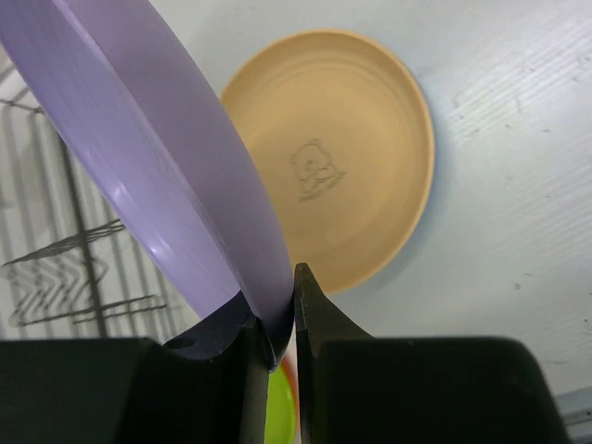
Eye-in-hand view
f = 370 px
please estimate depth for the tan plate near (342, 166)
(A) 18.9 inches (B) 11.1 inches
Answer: B
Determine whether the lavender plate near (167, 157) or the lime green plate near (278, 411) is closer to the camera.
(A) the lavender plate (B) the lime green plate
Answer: A
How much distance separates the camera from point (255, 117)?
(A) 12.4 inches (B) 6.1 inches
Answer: A
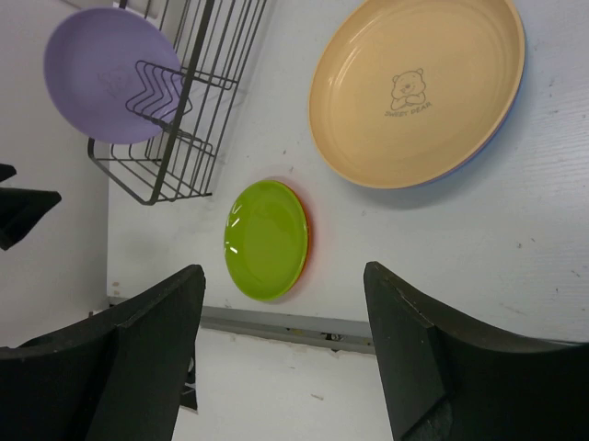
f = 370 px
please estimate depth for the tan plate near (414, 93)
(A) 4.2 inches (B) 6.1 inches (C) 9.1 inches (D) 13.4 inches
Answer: D
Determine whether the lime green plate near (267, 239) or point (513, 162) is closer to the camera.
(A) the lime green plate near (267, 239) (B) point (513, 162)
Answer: B
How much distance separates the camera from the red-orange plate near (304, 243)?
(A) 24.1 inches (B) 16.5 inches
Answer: B
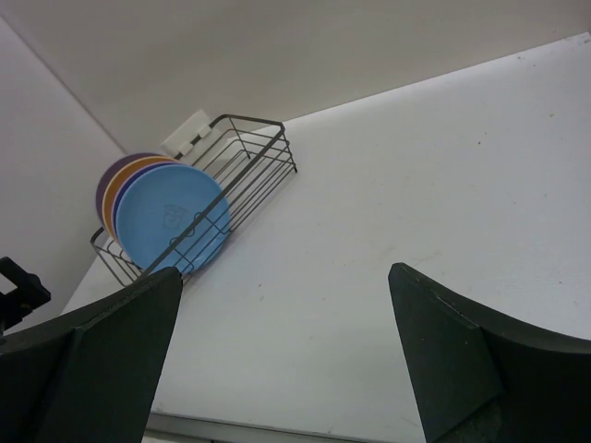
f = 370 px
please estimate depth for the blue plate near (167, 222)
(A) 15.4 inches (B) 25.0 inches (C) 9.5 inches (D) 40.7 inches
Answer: B
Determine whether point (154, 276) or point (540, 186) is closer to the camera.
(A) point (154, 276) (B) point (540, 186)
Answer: A
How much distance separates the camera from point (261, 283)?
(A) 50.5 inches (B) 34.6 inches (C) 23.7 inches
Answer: C
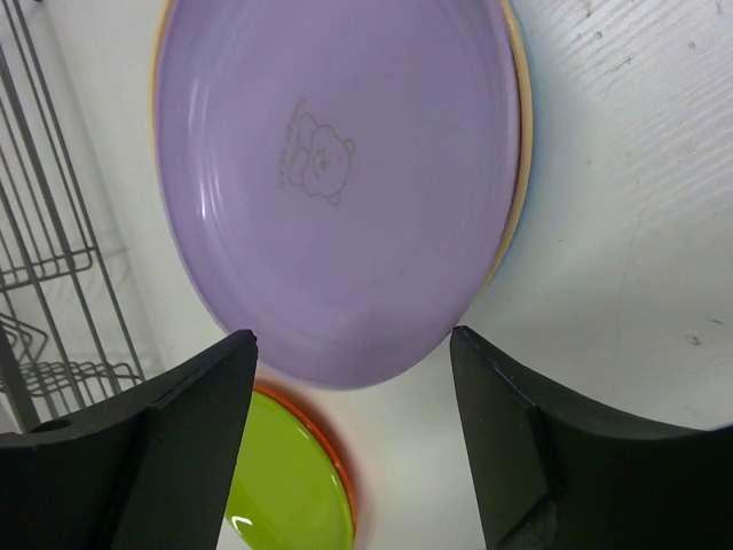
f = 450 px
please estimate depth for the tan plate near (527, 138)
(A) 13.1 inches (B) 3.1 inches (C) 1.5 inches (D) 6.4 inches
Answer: D
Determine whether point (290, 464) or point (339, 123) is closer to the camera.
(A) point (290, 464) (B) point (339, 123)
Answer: B
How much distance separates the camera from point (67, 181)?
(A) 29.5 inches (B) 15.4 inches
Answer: B
